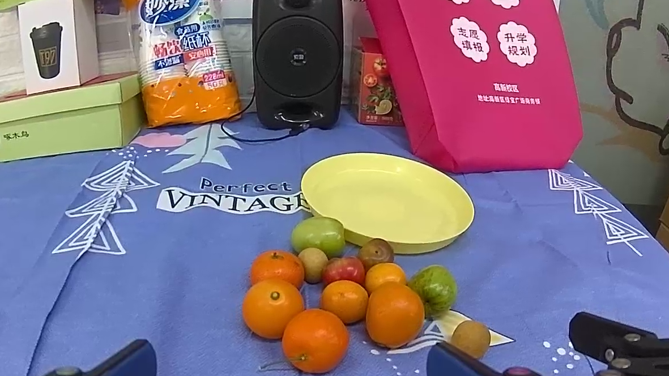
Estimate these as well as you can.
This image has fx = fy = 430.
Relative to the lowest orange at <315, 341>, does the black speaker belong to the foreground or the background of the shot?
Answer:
the background
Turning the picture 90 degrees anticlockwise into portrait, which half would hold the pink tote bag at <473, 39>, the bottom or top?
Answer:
top
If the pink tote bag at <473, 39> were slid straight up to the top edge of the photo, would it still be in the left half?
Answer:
no
